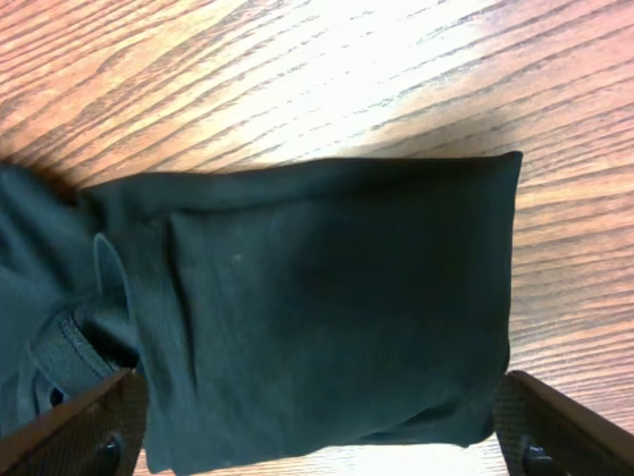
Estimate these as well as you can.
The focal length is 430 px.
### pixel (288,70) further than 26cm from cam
no

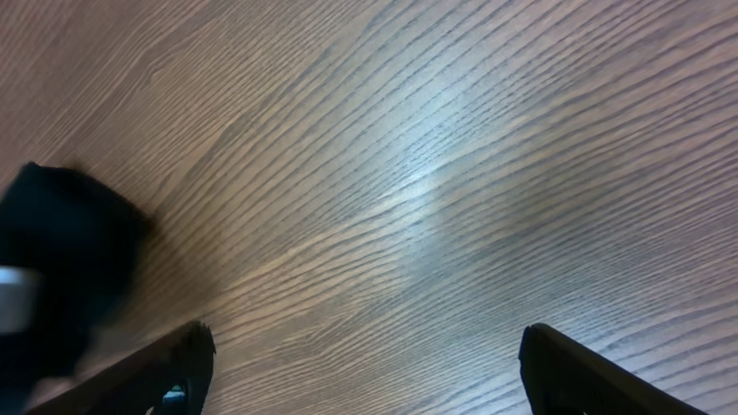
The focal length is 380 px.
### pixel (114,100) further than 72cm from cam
no

